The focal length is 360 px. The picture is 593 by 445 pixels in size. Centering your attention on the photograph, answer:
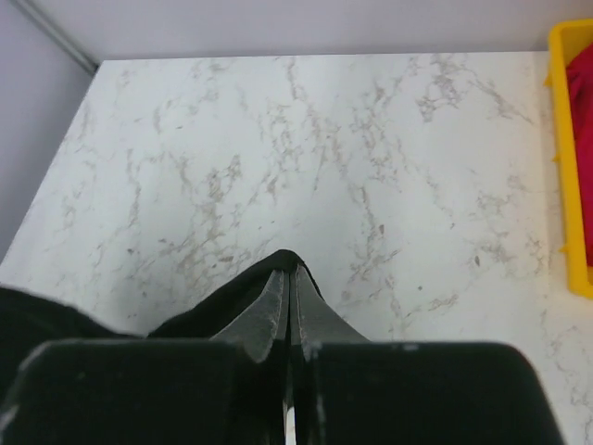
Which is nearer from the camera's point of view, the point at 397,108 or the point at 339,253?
the point at 339,253

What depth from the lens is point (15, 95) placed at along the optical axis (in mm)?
723

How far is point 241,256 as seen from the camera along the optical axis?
55.7 cm

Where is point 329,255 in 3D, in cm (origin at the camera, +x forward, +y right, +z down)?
(51.9, 4.9, 4.6)

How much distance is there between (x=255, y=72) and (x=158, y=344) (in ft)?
2.362

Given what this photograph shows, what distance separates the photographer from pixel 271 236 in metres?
0.555

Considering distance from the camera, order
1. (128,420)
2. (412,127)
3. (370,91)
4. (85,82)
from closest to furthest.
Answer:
(128,420), (412,127), (370,91), (85,82)

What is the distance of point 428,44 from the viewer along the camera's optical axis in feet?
1.934

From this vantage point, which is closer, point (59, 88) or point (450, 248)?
point (450, 248)

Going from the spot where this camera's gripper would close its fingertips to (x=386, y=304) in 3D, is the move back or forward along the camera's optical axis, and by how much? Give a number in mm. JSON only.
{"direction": "forward", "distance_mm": 325}

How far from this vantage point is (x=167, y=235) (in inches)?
23.97

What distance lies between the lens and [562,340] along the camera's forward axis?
40.7cm

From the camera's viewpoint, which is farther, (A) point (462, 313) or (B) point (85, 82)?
(B) point (85, 82)

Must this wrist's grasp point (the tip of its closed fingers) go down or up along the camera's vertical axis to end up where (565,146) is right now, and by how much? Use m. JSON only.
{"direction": "up", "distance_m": 0.112}

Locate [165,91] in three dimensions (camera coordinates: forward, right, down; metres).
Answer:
(0.739, -0.266, -0.271)

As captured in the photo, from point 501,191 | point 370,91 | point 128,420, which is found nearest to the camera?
point 128,420

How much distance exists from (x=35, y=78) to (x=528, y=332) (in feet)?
3.244

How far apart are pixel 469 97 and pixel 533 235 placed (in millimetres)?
229

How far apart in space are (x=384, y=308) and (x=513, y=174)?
0.828 feet

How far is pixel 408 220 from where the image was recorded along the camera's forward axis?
1.657ft

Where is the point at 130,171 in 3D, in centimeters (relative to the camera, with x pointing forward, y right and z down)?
(68.5, -31.3, -9.8)

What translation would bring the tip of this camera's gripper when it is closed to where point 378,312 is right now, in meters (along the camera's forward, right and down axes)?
(0.324, 0.111, 0.096)

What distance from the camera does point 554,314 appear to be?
0.418 meters

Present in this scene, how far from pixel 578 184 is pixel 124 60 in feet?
2.886

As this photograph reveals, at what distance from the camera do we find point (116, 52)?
0.805m

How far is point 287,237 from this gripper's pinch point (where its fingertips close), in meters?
0.398

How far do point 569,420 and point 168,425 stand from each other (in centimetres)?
50.2
